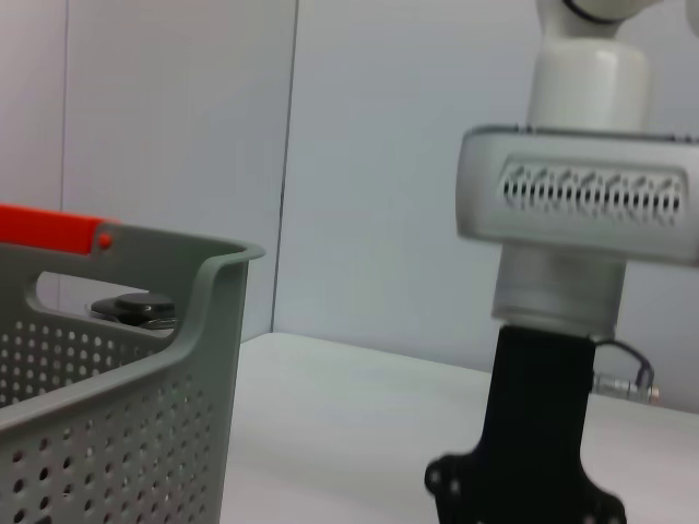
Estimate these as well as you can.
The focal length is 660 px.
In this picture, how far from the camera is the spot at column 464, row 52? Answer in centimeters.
79 centimeters
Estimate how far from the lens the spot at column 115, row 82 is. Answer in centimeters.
57 centimeters
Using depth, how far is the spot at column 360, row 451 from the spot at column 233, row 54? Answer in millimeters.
442 millimeters
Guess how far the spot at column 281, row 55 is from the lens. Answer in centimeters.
82 centimeters
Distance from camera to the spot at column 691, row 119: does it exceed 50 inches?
no
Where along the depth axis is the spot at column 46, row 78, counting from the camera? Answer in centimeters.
51 centimeters
